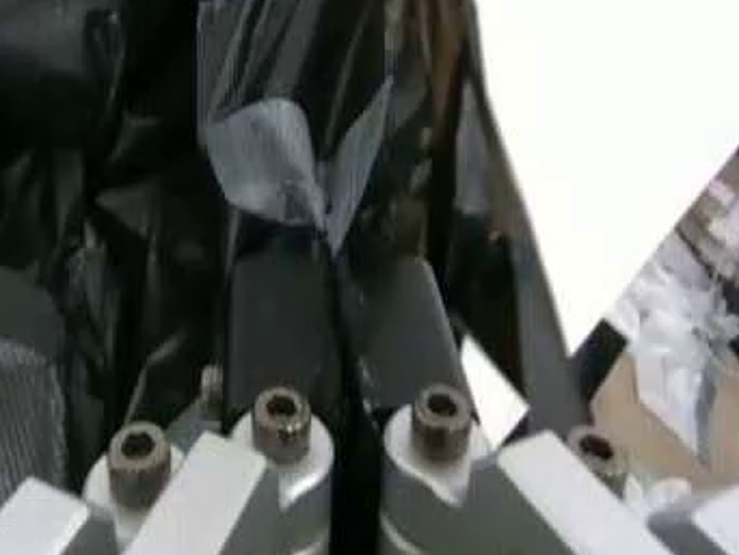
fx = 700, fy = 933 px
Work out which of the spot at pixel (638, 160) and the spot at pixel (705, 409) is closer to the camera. the spot at pixel (638, 160)
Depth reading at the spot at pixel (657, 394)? 130.6 centimetres
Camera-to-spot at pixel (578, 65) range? 42.9 centimetres
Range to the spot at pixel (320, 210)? 13.2 centimetres
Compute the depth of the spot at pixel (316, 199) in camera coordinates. 13.2 centimetres
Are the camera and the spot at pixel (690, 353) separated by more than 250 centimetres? no
